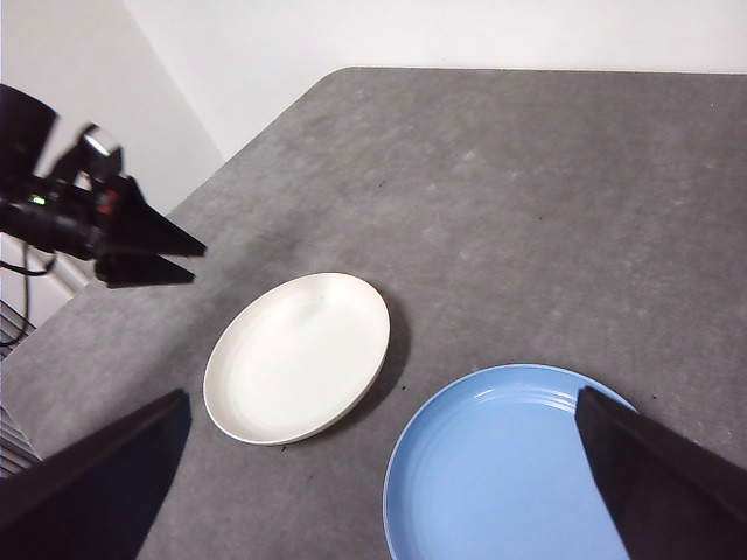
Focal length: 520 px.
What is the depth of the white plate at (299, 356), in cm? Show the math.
Real size ≈ 20.0 cm
Edges: (224, 432), (370, 286)
Apparent size = √((370 - 224)² + (432 - 286)²) = 206 px
Distance from the camera = focal length × real size / apparent size = 520 × 20.0 / 206 = 50.5 cm
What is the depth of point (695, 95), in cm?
62.3
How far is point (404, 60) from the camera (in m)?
0.920
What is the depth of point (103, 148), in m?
0.426
